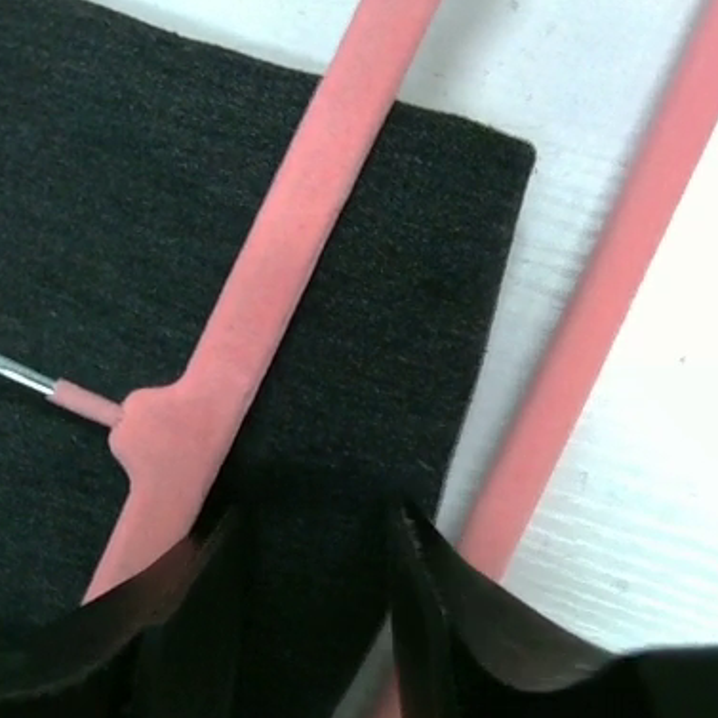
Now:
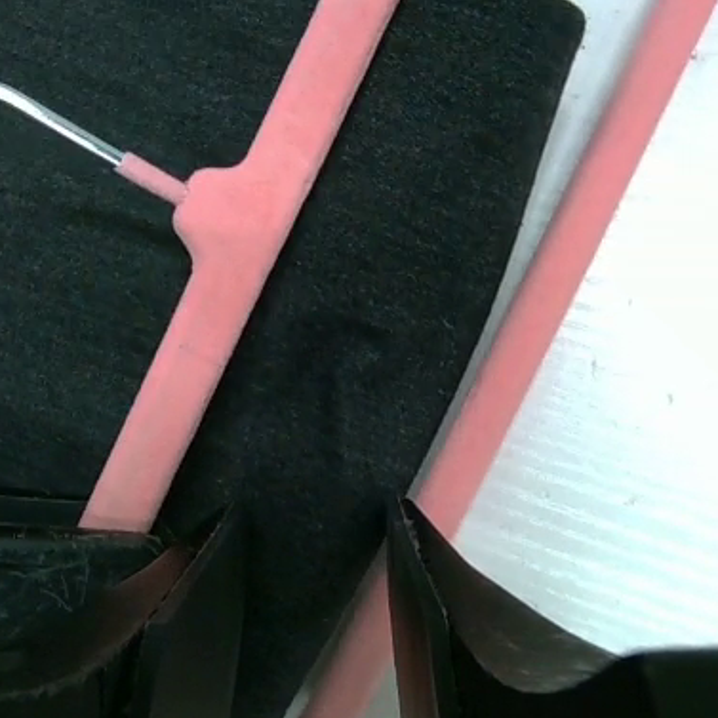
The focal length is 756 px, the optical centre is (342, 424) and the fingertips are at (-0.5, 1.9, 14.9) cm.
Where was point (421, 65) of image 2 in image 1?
[365, 216]
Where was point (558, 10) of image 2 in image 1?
[504, 148]
